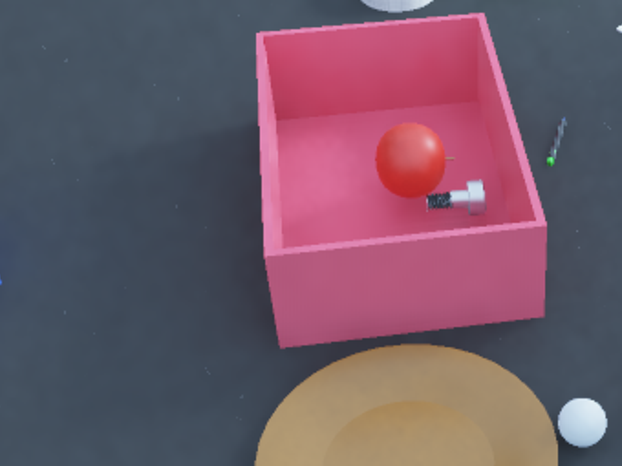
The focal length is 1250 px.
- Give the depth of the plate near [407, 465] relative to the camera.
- 1.10 m
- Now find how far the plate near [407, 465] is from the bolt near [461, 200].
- 0.34 m
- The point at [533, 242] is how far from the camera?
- 1.15 m
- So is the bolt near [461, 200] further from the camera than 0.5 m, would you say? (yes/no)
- yes
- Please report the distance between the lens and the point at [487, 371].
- 1.15 m
